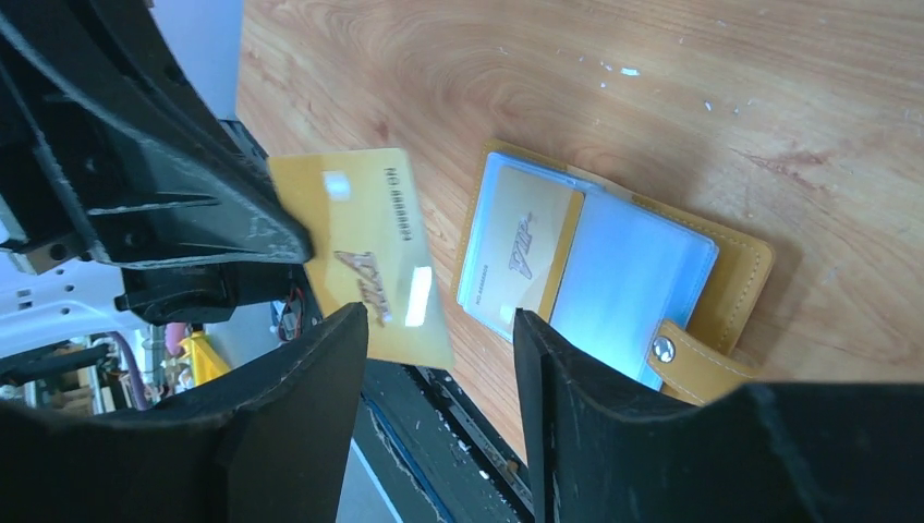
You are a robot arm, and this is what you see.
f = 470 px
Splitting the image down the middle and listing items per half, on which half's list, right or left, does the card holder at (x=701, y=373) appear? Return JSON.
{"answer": "right"}
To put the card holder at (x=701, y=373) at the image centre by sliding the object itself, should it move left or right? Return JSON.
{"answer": "left"}
